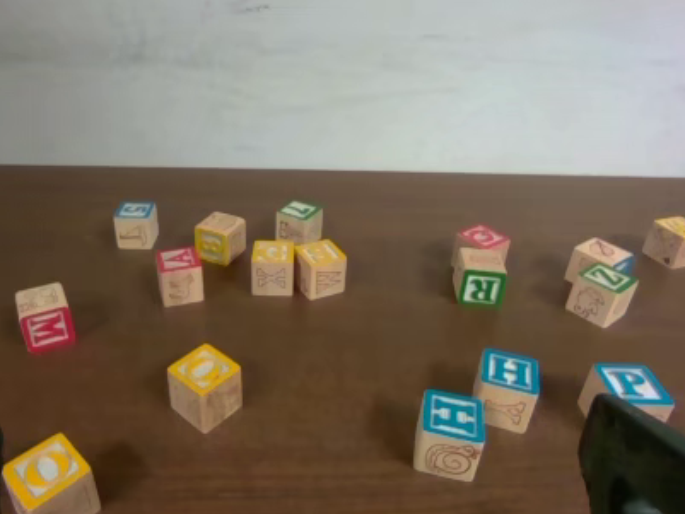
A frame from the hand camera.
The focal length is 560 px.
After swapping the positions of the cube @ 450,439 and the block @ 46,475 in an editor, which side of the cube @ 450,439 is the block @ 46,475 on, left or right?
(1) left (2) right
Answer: 2
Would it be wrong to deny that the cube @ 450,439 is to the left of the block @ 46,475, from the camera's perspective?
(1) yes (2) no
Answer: 2
